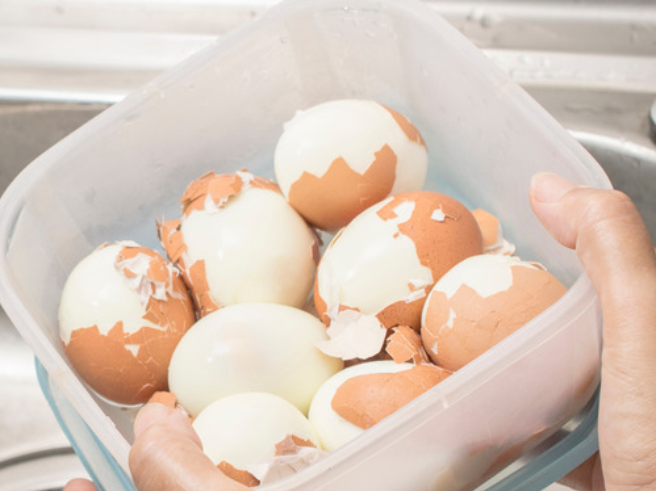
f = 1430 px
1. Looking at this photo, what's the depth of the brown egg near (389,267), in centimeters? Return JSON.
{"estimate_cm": 42.4}
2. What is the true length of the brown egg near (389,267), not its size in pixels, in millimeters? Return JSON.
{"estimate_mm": 60}
